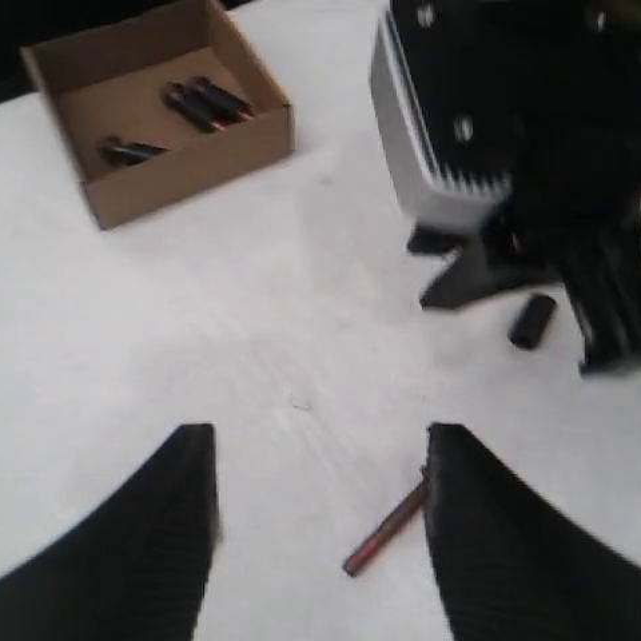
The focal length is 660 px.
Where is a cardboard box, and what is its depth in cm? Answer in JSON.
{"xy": [159, 107], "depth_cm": 52.9}
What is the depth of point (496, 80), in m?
0.17
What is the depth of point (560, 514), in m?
0.09
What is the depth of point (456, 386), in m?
0.40
